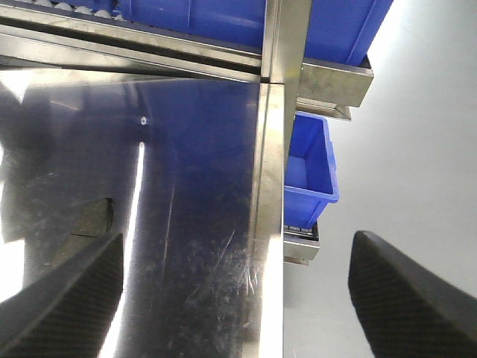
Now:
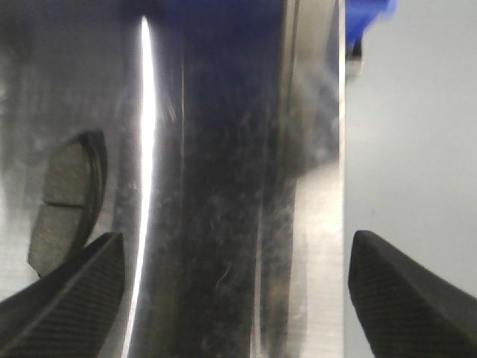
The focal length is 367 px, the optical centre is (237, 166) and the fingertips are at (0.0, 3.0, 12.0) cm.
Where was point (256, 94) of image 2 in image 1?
[228, 184]
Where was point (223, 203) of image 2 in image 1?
[198, 245]
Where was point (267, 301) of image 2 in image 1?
[224, 312]
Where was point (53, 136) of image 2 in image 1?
[85, 199]
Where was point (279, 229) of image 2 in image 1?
[237, 263]
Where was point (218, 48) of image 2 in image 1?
[206, 160]
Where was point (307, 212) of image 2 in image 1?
[258, 253]
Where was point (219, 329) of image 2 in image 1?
[184, 332]
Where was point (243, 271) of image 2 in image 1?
[208, 290]
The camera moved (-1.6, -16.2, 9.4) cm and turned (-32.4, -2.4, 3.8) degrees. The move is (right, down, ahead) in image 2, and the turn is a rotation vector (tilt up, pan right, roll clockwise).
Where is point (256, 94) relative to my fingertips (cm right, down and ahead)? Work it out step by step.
Match in image 1: (228, 184)
Lens distortion: small
Without the rotation = (228, 184) rotated by (32.4, 2.4, -3.8) degrees = (237, -42)
Disparity in y = -42 - 94 = -136 px
Pixels from centre = -42 - 166 = -208 px
Depth = (focal length · move down - pixels from centre · move ahead) / disparity = (367 · (-16.2) - (-208) · 9.4) / (-136) = (-5945.4 - (-1955.2)) / (-136) = -3990.2 / (-136) = 29.3 cm
Right of the camera = (x - centre x) · depth / focal length = (256 - 237) · 29.3 / 367 = 1.5 cm
Down from the camera = (y - centre y) · depth / focal length = (94 - 166) · 29.3 / 367 = -5.7 cm
Offset = (right, down, depth) - fingertips = (1.5, -5.7, 29.3) - (0.0, 3.0, 12.0) = (1.5, -8.7, 17.3) cm
Would closing now pinch that exact spot? no
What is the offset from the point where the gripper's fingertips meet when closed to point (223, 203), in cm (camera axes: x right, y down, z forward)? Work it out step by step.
Match in image 1: (198, 245)
Lens distortion: small
Without the rotation = (198, 245) rotated by (32.4, 2.4, -3.8) degrees = (211, 33)
Disparity in y = 33 - 203 = -170 px
Pixels from centre = 33 - 166 = -133 px
Depth = (focal length · move down - pixels from centre · move ahead) / disparity = (367 · (-16.2) - (-133) · 9.4) / (-170) = (-5945.4 - (-1250.2)) / (-170) = -4695.2 / (-170) = 27.6 cm
Right of the camera = (x - centre x) · depth / focal length = (223 - 237) · 27.6 / 367 = -1.1 cm
Down from the camera = (y - centre y) · depth / focal length = (203 - 166) · 27.6 / 367 = 2.8 cm
Offset = (right, down, depth) - fingertips = (-1.1, 2.8, 27.6) - (0.0, 3.0, 12.0) = (-1.1, -0.2, 15.6) cm
Would closing now pinch that exact spot? no
